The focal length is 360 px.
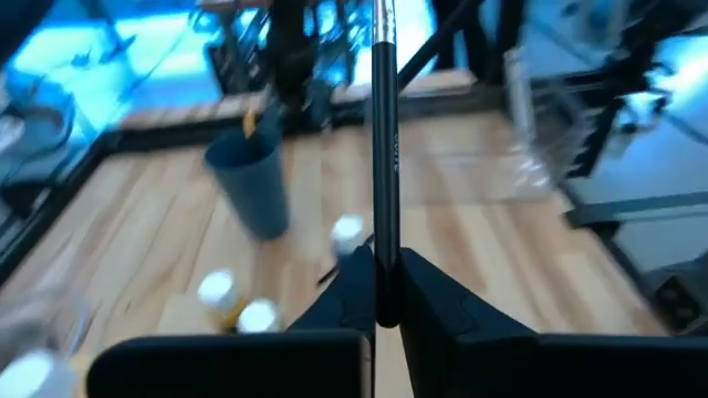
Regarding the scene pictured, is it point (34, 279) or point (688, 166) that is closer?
point (34, 279)

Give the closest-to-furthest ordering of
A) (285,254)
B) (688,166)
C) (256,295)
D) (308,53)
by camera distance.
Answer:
(256,295) → (285,254) → (308,53) → (688,166)

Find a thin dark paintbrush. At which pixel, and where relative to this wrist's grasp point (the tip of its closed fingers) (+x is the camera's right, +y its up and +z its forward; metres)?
(385, 166), offset (-0.002, 0.029, -0.012)

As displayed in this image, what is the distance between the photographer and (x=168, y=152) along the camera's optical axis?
2.130 feet

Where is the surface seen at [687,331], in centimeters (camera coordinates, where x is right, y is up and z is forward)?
(28.4, -11.0, 30.5)

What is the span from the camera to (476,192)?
48.7 centimetres

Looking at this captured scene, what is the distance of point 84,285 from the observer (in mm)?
432

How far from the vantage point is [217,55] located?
7.693ft

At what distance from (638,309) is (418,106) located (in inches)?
17.23

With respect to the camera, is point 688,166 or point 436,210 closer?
point 436,210

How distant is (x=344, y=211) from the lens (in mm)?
485

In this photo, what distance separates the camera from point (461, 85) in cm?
69.9

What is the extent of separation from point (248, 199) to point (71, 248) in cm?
29.2

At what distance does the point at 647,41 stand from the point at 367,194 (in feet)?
1.718

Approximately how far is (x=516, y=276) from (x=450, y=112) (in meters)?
0.361

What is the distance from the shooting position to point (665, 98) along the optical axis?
2065 millimetres

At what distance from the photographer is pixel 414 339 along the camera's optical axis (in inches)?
3.12

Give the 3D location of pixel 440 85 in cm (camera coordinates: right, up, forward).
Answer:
(17.0, 23.5, 72.1)
